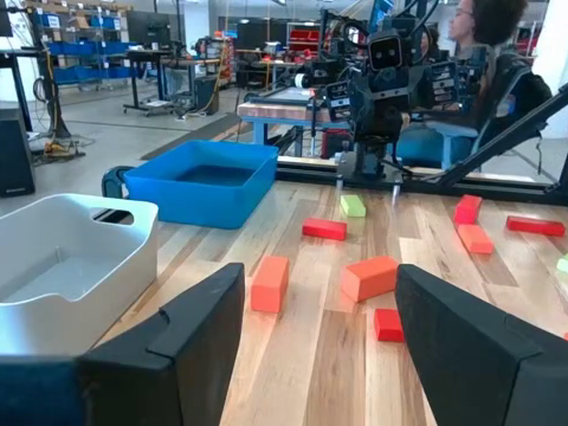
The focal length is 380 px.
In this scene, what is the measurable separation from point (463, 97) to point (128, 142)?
13.420 ft

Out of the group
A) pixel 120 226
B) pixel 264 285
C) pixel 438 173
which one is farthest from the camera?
pixel 438 173

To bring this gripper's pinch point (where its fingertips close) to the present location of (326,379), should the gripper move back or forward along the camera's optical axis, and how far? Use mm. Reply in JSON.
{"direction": "forward", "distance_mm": 198}

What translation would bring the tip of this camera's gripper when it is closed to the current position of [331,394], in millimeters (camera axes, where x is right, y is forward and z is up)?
(24, 184, -120)

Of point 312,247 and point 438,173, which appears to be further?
point 438,173

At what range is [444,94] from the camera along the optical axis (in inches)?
20.77

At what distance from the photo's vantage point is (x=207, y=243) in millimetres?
516

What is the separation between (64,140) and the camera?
3886 millimetres

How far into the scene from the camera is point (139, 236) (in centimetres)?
44.2

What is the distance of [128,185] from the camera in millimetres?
557

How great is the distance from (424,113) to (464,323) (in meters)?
0.535

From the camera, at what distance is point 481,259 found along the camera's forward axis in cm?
49.3

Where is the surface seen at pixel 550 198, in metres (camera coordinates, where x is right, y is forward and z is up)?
(0.485, 0.681, 0.027)

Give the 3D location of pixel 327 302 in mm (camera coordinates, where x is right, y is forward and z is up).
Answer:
(45, 402, -94)

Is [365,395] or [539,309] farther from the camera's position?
[539,309]

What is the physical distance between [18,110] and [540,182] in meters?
3.395

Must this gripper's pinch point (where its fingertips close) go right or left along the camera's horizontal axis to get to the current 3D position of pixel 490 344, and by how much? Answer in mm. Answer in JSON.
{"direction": "right", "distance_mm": 23}

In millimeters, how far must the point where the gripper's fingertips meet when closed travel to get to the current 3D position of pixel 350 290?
309

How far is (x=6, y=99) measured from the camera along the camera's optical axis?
146.94 inches

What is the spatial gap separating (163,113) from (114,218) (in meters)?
5.010

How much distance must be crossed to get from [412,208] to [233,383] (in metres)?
0.457

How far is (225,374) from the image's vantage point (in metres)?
0.087

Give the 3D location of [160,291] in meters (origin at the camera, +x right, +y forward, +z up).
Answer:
(-0.133, 0.413, -0.085)

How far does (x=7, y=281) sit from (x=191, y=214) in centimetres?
23.2

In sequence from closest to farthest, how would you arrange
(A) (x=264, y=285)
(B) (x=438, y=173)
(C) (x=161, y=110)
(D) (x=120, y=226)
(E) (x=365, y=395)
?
(E) (x=365, y=395), (A) (x=264, y=285), (D) (x=120, y=226), (B) (x=438, y=173), (C) (x=161, y=110)

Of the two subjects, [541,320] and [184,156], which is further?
[184,156]

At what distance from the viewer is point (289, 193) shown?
0.702 metres
